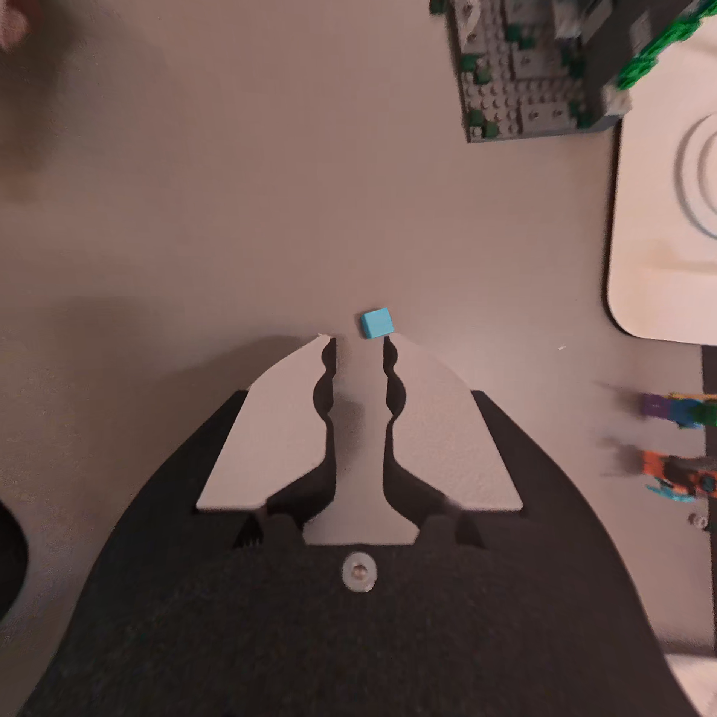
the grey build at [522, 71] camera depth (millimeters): 183
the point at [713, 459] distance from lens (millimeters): 165
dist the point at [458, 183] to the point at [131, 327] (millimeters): 207
